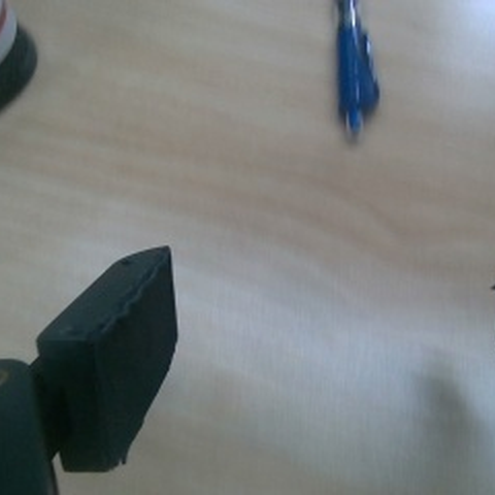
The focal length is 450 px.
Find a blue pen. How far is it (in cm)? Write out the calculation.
Position in the image: (355, 73)
Opposite edges: (337, 71), (374, 71)
Apparent size = 374 - 337 = 37 px
Real size: about 1.5 cm
Depth = focal length * real size / apparent size = 450 * 1.5 / 37 = 18.2 cm
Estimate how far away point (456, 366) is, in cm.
12.5
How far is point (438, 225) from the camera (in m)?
0.148
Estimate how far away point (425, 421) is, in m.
0.118
